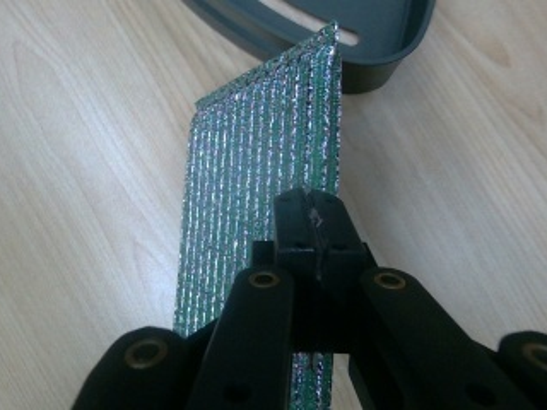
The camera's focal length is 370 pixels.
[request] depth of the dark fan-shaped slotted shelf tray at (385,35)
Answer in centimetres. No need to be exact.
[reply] Somewhere near 20 centimetres.
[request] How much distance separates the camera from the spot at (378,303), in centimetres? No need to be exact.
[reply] Looks like 7 centimetres.
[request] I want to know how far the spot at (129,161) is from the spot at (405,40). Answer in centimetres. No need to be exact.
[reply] Roughly 16 centimetres in a straight line.
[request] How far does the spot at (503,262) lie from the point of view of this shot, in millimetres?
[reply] It's about 202 millimetres away.
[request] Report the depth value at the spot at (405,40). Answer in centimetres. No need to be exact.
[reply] 19 centimetres from the camera.
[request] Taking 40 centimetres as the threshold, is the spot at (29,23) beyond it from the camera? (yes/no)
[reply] no
